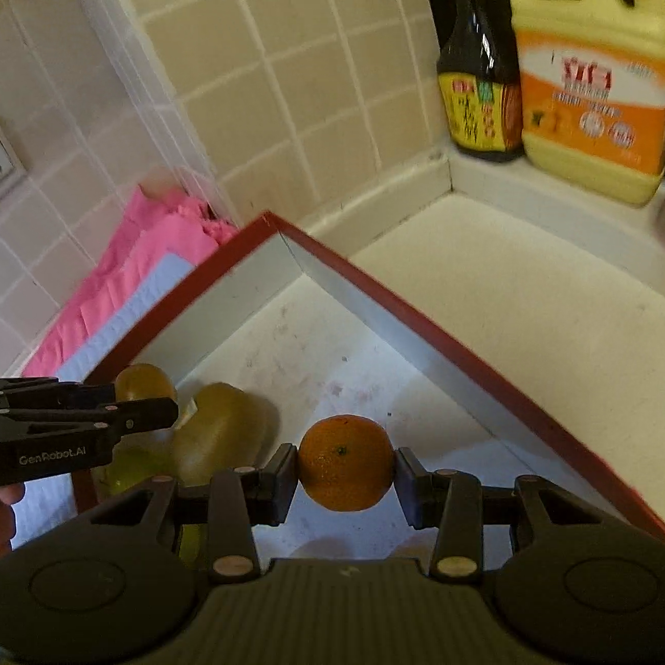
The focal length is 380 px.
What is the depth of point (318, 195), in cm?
32.8
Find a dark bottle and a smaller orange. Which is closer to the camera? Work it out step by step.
Dark bottle: at (477, 65), depth: about 26.1 cm
Smaller orange: at (346, 453), depth: about 12.9 cm
Compare the depths: 12.9 < 26.1
Closer: smaller orange
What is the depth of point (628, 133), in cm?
20.8
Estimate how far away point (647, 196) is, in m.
0.245
